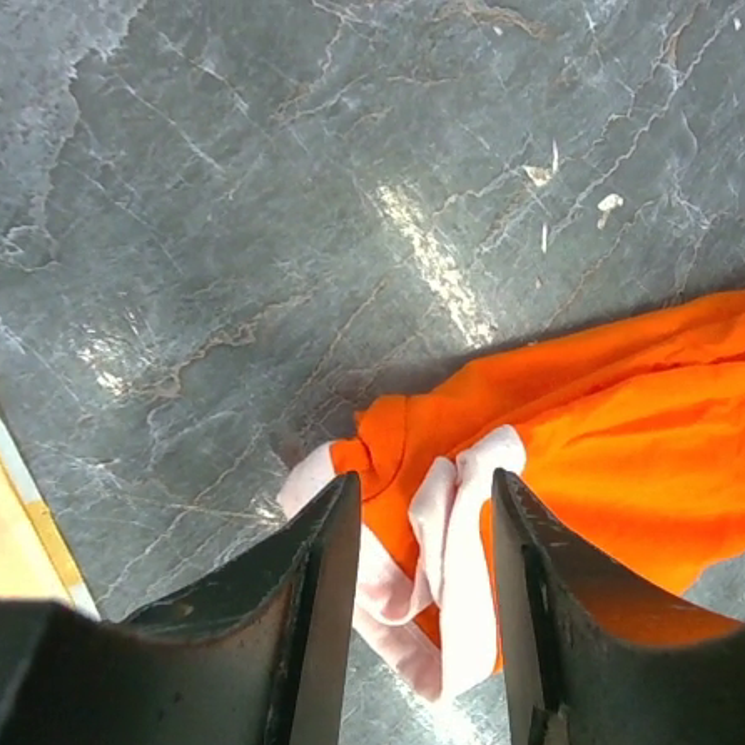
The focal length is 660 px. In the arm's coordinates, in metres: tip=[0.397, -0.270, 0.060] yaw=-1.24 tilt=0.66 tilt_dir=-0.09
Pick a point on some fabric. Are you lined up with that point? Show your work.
Fabric: at (674, 431)
Spot straight below the gripper: (391, 437)
Gap right in the picture ≈ 0.088 m
Gap up in the picture ≈ -0.007 m
Picture right, in the arm's axes = (cos(yaw), sin(yaw)) = (cos(-1.24), sin(-1.24)) = (0.325, -0.946)
Picture up, in the arm's axes = (-sin(yaw), cos(yaw)) = (0.946, 0.325)
Move = gap right × picture right + gap up × picture up = 0.088 × (0.325, -0.946) + (-0.007) × (0.946, 0.325) = (0.022, -0.086) m
Goal = tip + move = (0.397, -0.270) + (0.022, -0.086) = (0.419, -0.356) m
Length of the move = √(0.022² + (-0.086)²) = 0.089 m
Lined up (within 0.02 m)? 0.089 ≥ 0.02, so no
